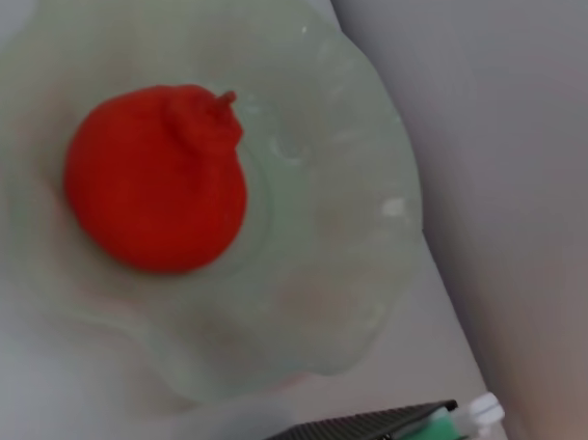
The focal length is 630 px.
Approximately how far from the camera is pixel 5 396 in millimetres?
255

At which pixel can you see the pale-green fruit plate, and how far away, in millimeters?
(372,224), 340 millimeters

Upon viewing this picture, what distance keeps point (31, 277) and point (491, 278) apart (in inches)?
10.66

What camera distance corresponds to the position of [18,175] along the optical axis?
0.289 m

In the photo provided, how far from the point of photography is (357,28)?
1.471ft

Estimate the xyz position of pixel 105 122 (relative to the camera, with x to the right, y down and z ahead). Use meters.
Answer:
(-0.080, -0.042, 0.270)

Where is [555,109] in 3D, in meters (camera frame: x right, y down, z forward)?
(0.142, -0.060, 0.343)

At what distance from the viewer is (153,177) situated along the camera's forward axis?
0.264 m

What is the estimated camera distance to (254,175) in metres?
0.350

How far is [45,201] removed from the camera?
0.953ft

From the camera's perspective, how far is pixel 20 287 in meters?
0.272

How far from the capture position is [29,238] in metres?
0.281

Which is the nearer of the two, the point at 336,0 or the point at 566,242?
the point at 566,242

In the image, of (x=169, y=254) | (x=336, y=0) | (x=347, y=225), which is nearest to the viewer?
(x=169, y=254)

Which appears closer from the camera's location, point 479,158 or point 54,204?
point 54,204

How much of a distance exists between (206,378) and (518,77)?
0.776 ft

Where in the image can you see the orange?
(155, 193)

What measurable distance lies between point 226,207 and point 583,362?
229mm

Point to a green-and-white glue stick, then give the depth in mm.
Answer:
[455, 424], 218 mm

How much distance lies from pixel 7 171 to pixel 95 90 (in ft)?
0.181
